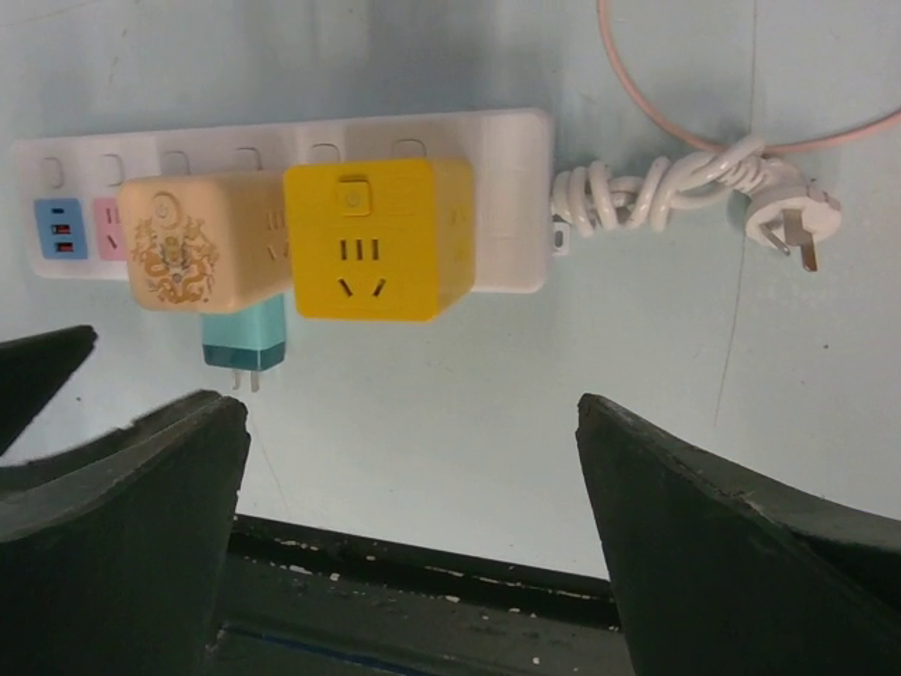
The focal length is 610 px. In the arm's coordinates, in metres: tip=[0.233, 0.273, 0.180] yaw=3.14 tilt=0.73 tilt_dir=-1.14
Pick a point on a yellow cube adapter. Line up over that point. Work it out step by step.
Yellow cube adapter: pixel (380, 214)
Spot straight below the gripper: (530, 302)
Gap right in the picture ≈ -0.039 m
Gap up in the picture ≈ 0.045 m
Picture right, in the arm's axes = (cos(yaw), sin(yaw)) = (cos(3.14), sin(3.14)) = (-1.000, 0.002)
Picture up, in the arm's axes = (-sin(yaw), cos(yaw)) = (-0.002, -1.000)
Move = gap right · picture right + gap up · picture up = -0.039 · (-1.000, 0.002) + 0.045 · (-0.002, -1.000) = (0.039, -0.045) m
Goal = tip + move = (0.233, 0.273) + (0.039, -0.045) = (0.272, 0.228) m
Distance to move = √(0.039² + (-0.045)²) = 0.060 m
Already lined up (within 0.02 m)? 0.060 ≥ 0.02, so no
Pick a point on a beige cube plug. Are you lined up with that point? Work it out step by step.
Beige cube plug: pixel (203, 221)
Spot straight below the gripper: (530, 302)
Gap right in the picture ≈ -0.115 m
Gap up in the picture ≈ 0.042 m
Picture right, in the arm's axes = (cos(yaw), sin(yaw)) = (cos(3.14), sin(3.14)) = (-1.000, 0.002)
Picture up, in the arm's axes = (-sin(yaw), cos(yaw)) = (-0.002, -1.000)
Move = gap right · picture right + gap up · picture up = -0.115 · (-1.000, 0.002) + 0.042 · (-0.002, -1.000) = (0.115, -0.042) m
Goal = tip + move = (0.233, 0.273) + (0.115, -0.042) = (0.348, 0.231) m
Distance to move = √(0.115² + (-0.042)²) = 0.122 m
Lined up (within 0.02 m)? 0.122 ≥ 0.02, so no
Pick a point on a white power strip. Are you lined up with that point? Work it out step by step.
White power strip: pixel (73, 169)
Spot straight below the gripper: (530, 302)
Gap right in the picture ≈ -0.242 m
Gap up in the picture ≈ 0.067 m
Picture right, in the arm's axes = (cos(yaw), sin(yaw)) = (cos(3.14), sin(3.14)) = (-1.000, 0.002)
Picture up, in the arm's axes = (-sin(yaw), cos(yaw)) = (-0.002, -1.000)
Move = gap right · picture right + gap up · picture up = -0.242 · (-1.000, 0.002) + 0.067 · (-0.002, -1.000) = (0.242, -0.067) m
Goal = tip + move = (0.233, 0.273) + (0.242, -0.067) = (0.475, 0.206) m
Distance to move = √(0.242² + (-0.067)²) = 0.251 m
Lined up (within 0.02 m)? 0.251 ≥ 0.02, so no
